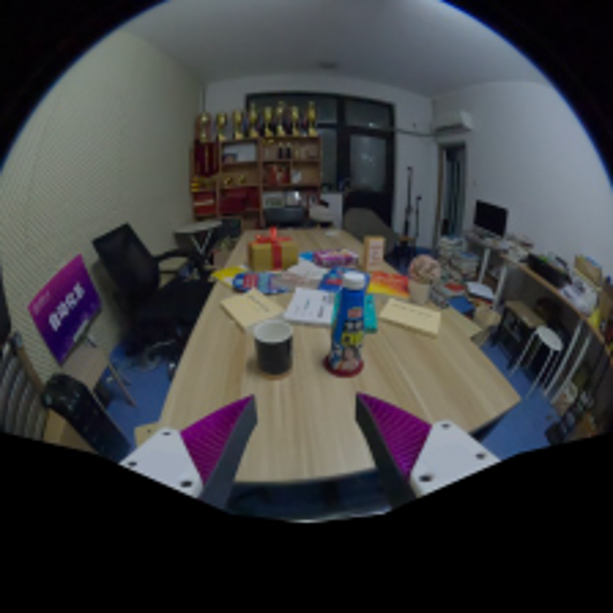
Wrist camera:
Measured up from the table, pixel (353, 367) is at two centimetres.
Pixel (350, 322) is thirteen centimetres above the table.
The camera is thirty-eight centimetres above the table.
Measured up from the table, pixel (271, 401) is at zero centimetres.
